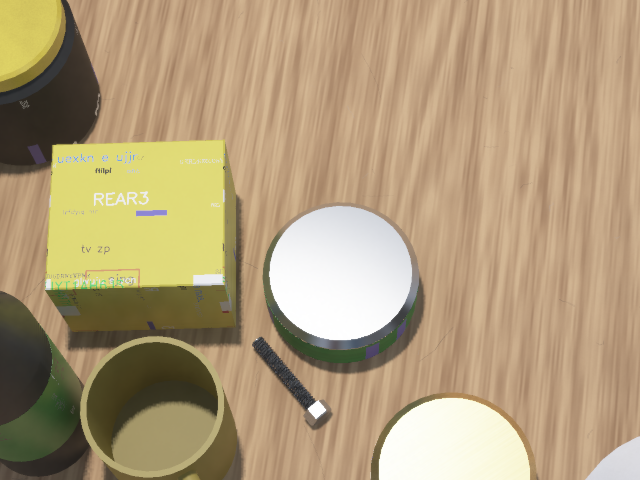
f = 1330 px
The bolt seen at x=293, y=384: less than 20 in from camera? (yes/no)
no
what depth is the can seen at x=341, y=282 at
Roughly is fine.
28 in
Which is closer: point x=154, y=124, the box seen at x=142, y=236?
the box seen at x=142, y=236
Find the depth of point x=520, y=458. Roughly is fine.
27 in
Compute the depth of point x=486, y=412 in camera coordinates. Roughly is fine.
27 in
